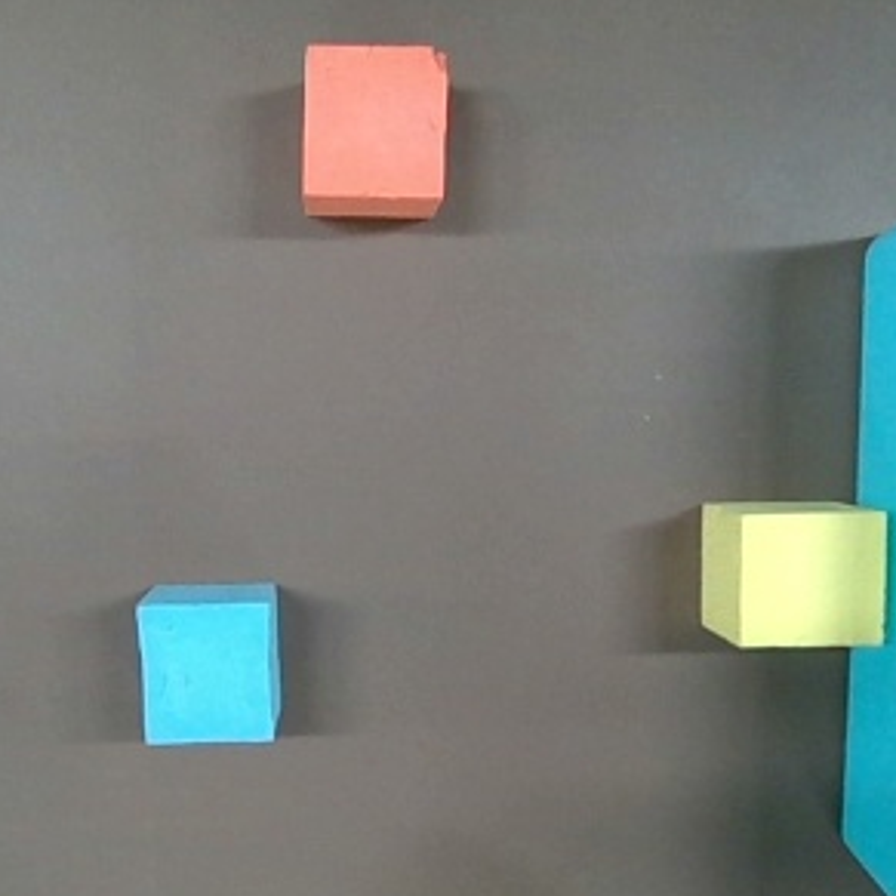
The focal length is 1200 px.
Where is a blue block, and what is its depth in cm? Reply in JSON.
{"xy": [213, 691], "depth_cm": 52.7}
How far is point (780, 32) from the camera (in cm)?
54.4
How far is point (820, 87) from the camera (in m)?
0.548
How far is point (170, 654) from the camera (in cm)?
52.4
